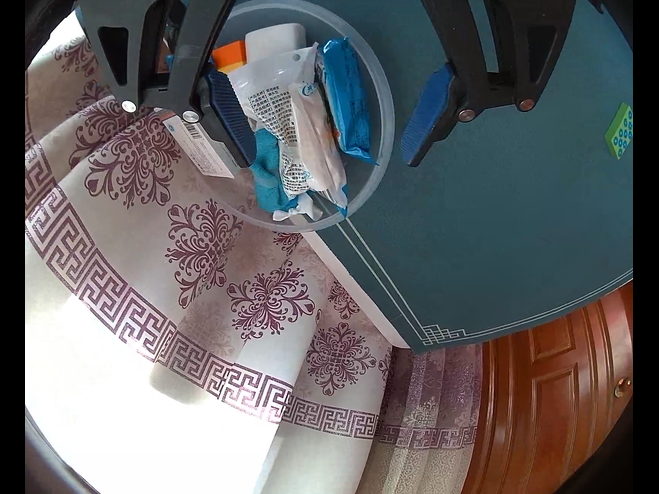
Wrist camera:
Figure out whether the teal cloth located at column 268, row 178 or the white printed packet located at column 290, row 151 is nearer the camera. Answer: the white printed packet
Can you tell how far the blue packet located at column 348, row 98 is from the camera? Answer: 0.137 m
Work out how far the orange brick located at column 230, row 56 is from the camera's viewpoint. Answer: 0.143 m
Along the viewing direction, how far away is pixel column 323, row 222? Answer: 0.224 m
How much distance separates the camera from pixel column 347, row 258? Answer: 0.293 m
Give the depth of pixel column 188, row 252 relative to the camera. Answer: 0.211 m
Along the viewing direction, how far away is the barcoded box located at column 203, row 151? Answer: 0.191 m
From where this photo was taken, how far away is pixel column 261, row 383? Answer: 0.188 m
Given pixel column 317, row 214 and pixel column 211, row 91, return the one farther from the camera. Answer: pixel column 317, row 214
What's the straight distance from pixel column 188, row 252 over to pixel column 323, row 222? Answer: 0.144 m
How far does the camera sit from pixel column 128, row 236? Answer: 0.165 m
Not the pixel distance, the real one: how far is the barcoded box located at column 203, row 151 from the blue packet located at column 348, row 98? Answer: 0.142 m
